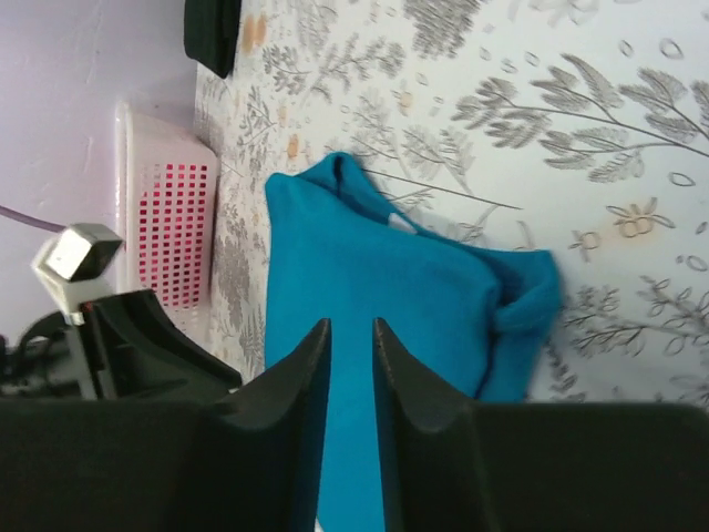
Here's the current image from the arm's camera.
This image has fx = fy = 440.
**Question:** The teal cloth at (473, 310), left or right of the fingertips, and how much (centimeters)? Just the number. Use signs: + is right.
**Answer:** 4.7

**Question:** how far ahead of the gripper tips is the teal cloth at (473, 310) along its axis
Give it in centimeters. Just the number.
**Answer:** 1.4

